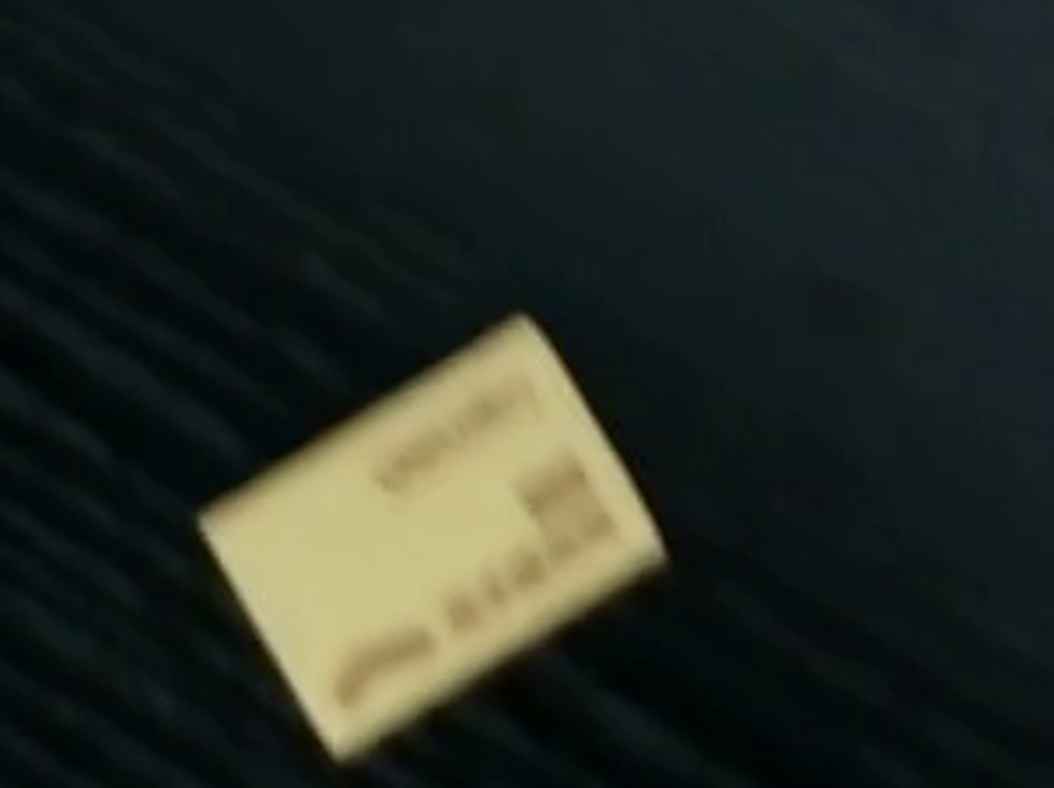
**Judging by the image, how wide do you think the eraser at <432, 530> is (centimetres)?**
About 3.5 centimetres across.

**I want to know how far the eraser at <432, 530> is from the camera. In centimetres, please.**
Its depth is about 18.4 centimetres.

